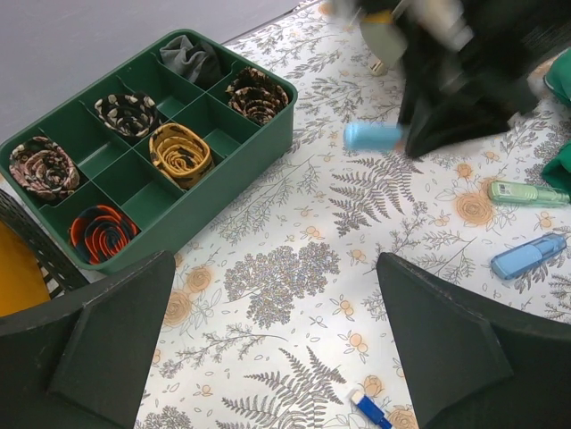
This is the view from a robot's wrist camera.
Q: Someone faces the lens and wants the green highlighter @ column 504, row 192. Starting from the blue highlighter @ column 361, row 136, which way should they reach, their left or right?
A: left
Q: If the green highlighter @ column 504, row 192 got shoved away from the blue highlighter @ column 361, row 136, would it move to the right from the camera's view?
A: yes
